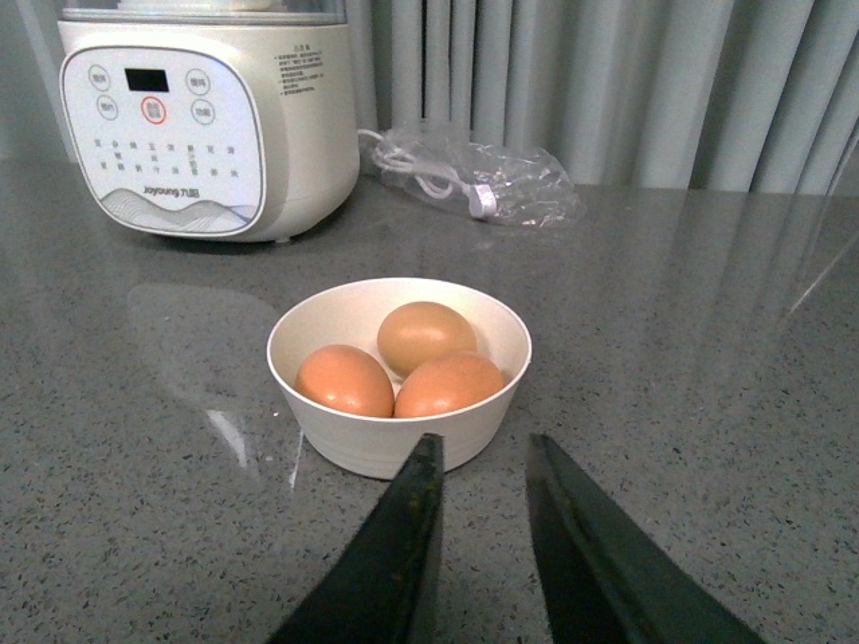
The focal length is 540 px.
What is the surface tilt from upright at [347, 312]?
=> 22°.
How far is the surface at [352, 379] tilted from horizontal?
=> 16°.
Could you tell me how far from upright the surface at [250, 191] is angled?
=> 0°.
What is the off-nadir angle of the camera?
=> 60°.
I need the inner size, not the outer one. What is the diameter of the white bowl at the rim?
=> 11.3 centimetres.
